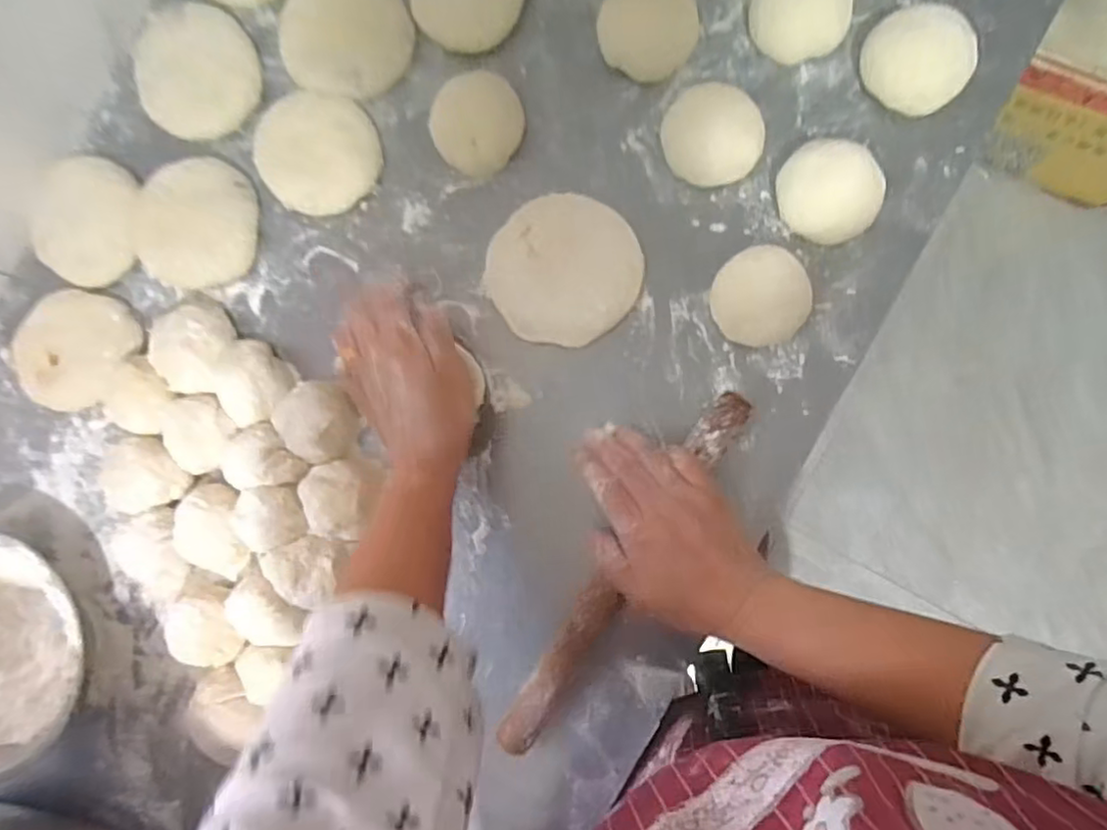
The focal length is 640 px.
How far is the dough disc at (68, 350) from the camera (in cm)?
48.3
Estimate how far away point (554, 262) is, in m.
0.458
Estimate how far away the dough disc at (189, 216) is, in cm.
47.1
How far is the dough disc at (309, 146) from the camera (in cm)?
46.9
